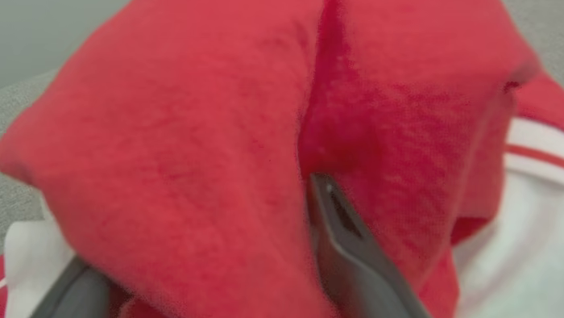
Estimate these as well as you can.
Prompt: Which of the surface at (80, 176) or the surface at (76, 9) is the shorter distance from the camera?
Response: The surface at (80, 176)

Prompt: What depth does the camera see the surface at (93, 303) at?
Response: Approx. 67 millimetres

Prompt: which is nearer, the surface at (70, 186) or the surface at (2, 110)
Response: The surface at (70, 186)

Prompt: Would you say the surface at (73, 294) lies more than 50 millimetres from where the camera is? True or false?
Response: True

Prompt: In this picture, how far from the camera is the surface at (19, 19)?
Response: Approx. 464 millimetres

